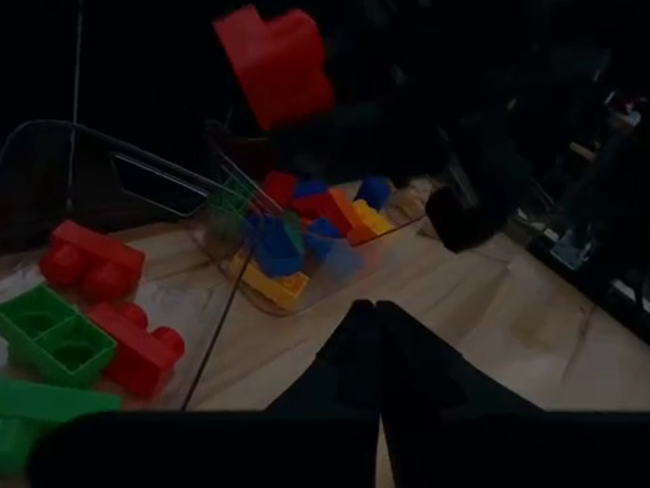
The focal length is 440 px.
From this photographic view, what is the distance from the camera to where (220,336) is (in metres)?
0.370

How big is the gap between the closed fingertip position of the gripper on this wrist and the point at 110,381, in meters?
0.247

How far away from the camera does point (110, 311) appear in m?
0.301

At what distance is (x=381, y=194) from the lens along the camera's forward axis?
0.552m

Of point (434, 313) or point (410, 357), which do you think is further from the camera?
point (434, 313)

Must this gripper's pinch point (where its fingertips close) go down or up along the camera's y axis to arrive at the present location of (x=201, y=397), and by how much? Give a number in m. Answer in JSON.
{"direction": "down", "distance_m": 0.092}

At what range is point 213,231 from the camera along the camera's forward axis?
436 mm

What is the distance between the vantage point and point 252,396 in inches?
13.33

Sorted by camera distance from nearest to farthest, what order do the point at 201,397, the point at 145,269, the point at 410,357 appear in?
the point at 410,357
the point at 201,397
the point at 145,269

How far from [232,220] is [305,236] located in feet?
0.231

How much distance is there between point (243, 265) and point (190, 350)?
0.328 feet

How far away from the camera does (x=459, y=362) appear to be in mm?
70

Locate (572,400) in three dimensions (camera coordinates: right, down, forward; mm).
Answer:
(288, 182, 496)

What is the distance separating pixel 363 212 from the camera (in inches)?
20.61

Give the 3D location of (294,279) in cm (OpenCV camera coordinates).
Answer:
(-2.8, 3.4, 41.0)

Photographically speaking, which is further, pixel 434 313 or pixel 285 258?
pixel 434 313

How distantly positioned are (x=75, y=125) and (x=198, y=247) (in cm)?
15.6

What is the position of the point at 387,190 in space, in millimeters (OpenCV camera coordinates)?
(81, -68, 559)

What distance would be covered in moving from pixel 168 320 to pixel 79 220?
0.115 m

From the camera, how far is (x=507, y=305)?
60.4 centimetres

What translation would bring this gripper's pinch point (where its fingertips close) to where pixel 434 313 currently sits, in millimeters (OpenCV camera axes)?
(117, 63, 410)

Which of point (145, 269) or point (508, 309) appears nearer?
point (145, 269)

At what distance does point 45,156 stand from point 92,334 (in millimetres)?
139

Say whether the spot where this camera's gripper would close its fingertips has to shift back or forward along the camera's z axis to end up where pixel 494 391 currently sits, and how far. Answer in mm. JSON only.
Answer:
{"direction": "back", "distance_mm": 47}

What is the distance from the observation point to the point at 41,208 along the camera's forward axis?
1.141ft

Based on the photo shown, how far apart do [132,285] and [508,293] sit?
51.1cm

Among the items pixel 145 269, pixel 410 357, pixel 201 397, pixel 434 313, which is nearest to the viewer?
pixel 410 357
